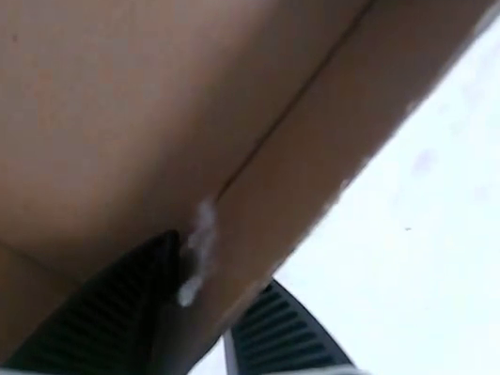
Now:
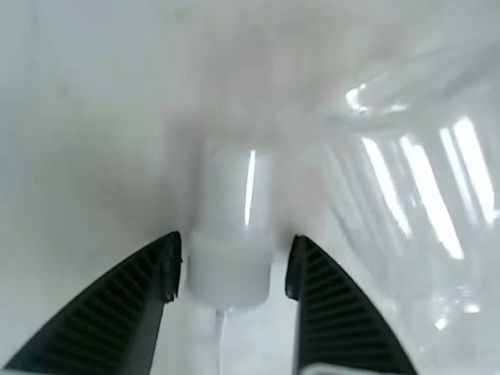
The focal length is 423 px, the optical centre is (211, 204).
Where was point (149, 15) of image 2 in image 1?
out of view
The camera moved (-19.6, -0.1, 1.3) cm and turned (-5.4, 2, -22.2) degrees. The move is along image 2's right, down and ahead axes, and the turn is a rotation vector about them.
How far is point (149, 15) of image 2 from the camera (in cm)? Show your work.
In image 1: out of view, so can't triangulate
Depth ≈ 11.5 cm
